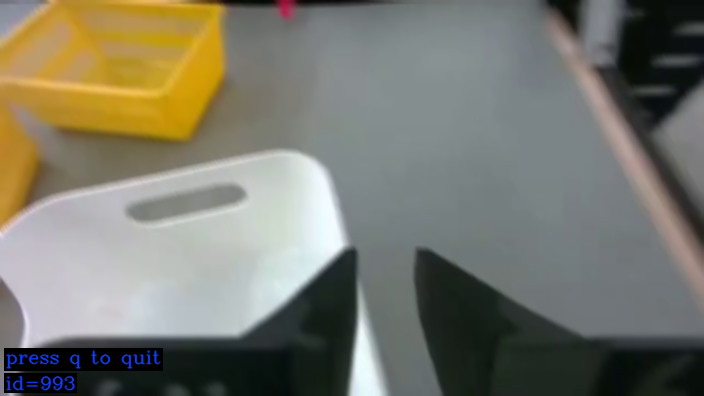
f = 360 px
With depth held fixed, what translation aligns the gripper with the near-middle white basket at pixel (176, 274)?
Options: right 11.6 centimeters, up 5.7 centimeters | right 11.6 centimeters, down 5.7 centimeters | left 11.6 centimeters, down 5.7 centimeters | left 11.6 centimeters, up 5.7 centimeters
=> left 11.6 centimeters, down 5.7 centimeters
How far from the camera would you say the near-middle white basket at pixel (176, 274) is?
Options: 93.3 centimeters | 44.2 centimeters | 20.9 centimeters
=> 20.9 centimeters
